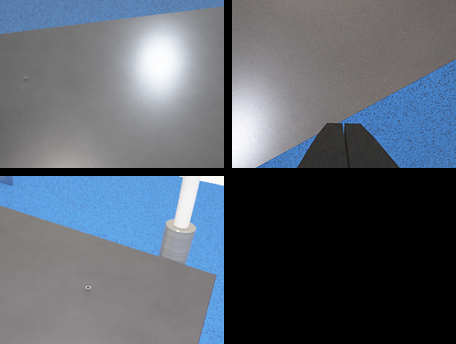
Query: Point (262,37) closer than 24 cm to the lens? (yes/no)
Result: no
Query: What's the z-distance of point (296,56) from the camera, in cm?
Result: 37.7 cm
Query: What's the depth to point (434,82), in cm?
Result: 144.1 cm
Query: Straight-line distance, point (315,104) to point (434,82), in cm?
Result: 112.0 cm
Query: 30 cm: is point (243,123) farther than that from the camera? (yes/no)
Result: yes
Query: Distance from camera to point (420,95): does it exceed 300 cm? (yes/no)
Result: no
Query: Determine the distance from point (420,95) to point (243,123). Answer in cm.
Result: 115.8 cm
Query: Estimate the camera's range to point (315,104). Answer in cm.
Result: 41.8 cm
